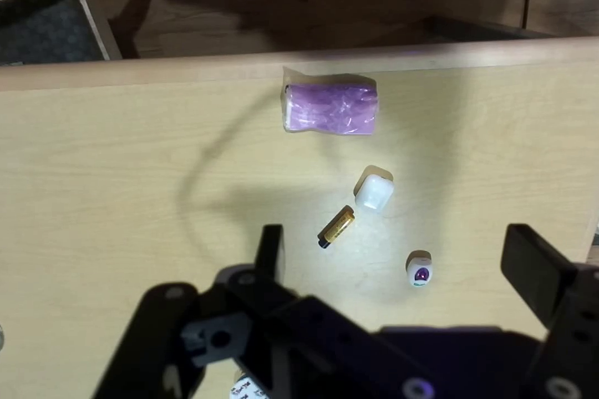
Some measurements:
- Find the true width of the purple package at (333, 108).
- around 5.8 centimetres
- Find the true width of the small white container at (375, 193).
- around 4.3 centimetres
- how long the purple package at (333, 108) is?
- around 11.5 centimetres
